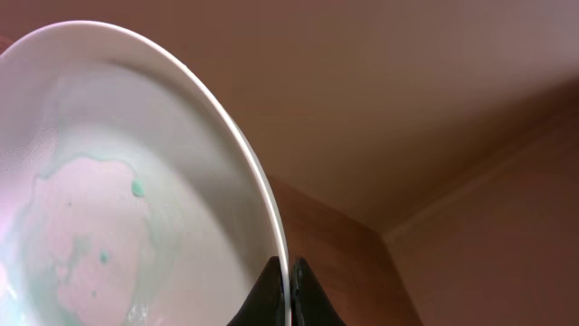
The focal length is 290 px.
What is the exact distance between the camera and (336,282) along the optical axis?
59.8 cm

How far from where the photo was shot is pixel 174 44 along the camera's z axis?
438 mm

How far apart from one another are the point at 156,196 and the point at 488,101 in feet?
2.38

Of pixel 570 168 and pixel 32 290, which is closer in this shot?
pixel 32 290

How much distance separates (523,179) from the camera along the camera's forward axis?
728 mm

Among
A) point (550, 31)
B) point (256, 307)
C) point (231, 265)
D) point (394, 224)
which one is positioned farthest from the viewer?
point (394, 224)

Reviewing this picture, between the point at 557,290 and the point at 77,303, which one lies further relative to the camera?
the point at 557,290

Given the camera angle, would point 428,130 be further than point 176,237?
Yes

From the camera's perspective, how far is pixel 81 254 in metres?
0.15

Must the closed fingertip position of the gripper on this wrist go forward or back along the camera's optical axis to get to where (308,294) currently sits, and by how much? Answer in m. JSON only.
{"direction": "back", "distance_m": 0.028}

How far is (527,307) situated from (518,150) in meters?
0.37

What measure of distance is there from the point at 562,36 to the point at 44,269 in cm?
82.9

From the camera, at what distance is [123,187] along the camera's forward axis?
0.487 ft

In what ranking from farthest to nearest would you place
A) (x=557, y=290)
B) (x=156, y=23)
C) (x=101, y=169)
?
(x=557, y=290)
(x=156, y=23)
(x=101, y=169)

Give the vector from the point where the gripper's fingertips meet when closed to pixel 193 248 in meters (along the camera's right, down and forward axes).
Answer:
(-0.044, 0.006, 0.043)

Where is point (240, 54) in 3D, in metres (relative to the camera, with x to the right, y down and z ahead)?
(-0.074, -0.170, 0.465)

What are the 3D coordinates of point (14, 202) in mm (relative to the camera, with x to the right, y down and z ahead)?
(-142, 21, 152)

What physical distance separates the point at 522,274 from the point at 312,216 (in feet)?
1.63

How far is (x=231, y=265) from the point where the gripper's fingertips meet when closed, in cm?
4.5

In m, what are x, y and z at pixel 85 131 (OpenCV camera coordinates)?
(-0.105, -0.016, 0.151)

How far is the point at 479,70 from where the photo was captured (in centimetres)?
57.6

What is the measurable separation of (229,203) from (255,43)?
15.31 inches

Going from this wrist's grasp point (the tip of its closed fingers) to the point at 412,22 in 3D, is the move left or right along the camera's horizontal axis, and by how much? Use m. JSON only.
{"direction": "right", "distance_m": 0.210}

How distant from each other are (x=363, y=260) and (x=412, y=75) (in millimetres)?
458

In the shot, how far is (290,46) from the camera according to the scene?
0.47m

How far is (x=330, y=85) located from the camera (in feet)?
1.76

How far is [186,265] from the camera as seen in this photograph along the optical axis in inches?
5.47
